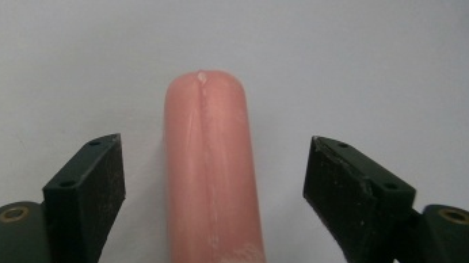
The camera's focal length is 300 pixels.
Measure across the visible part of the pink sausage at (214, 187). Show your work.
Actual size ≈ 2.9 cm
Edges: (168, 192), (256, 183)
Size in the image = √((256 − 168)² + (192 − 183)²) = 88 px
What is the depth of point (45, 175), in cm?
14.1
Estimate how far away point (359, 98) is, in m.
0.168
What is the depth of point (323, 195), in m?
0.097
